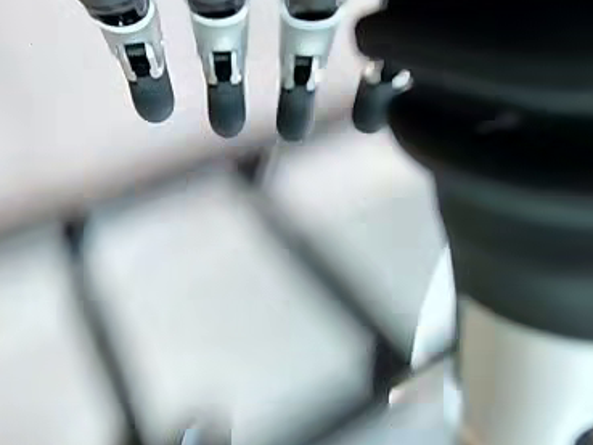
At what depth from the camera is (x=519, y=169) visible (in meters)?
0.06

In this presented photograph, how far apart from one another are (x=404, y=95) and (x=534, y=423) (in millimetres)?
51

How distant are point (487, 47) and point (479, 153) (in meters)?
0.01

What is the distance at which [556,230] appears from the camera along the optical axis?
0.06m

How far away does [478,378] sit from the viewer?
76 mm

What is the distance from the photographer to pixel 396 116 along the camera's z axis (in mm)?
76

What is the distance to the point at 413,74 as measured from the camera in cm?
6.2

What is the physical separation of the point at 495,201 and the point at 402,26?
2.3cm

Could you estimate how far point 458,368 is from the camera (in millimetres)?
80

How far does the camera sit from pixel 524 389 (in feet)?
0.23

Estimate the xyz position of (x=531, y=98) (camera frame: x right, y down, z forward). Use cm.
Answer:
(2.4, -1.3, 5.0)

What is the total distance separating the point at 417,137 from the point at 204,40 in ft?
0.39

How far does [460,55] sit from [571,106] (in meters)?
0.01

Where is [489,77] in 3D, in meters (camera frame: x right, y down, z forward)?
(0.020, -0.015, 0.051)

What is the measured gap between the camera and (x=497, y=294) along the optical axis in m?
0.07

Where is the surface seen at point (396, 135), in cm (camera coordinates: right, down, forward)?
(1.6, -1.4, 8.0)

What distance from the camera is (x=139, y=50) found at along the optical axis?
167 millimetres
